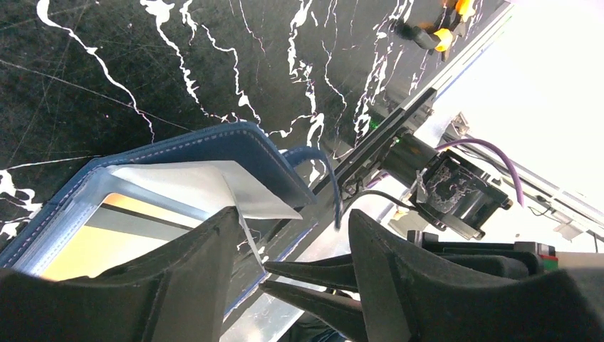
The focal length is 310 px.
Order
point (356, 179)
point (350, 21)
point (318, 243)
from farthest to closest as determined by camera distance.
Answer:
point (318, 243) > point (356, 179) > point (350, 21)

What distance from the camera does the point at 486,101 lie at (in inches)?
24.60

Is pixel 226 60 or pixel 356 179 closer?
pixel 226 60

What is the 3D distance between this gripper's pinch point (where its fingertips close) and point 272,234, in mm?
203

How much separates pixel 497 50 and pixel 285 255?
1.648ft

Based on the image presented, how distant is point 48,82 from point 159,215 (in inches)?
3.66

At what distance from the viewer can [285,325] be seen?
736 mm

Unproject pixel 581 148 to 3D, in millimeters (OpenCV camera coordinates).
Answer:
(512, -46, 546)

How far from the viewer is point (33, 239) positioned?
0.133m

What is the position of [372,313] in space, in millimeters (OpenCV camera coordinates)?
(26, 47, 103)

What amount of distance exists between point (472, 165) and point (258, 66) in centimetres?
29.6

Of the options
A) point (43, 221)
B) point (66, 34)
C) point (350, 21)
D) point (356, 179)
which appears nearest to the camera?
point (66, 34)

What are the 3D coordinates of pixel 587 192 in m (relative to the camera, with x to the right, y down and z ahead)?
(0.574, 0.035, 0.601)

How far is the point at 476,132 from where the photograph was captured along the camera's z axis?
0.710m

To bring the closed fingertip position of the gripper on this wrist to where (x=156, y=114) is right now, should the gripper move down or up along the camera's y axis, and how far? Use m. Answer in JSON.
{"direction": "up", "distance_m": 0.046}

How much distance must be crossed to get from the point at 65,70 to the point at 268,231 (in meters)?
0.249

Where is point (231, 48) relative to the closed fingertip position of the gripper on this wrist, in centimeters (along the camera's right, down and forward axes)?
(-2.9, -8.0, 0.2)

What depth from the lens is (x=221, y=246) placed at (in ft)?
0.383

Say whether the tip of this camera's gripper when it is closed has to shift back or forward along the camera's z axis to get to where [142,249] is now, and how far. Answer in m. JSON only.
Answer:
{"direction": "forward", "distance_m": 0.043}

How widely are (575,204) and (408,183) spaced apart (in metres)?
0.480

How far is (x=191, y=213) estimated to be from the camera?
0.191m

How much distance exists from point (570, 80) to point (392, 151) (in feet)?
1.095

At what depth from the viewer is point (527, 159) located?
0.656 meters

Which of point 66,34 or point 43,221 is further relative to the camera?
point 43,221

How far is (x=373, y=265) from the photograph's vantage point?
0.101 metres

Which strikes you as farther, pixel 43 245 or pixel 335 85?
pixel 335 85

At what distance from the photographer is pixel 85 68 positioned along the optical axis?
4.38 inches
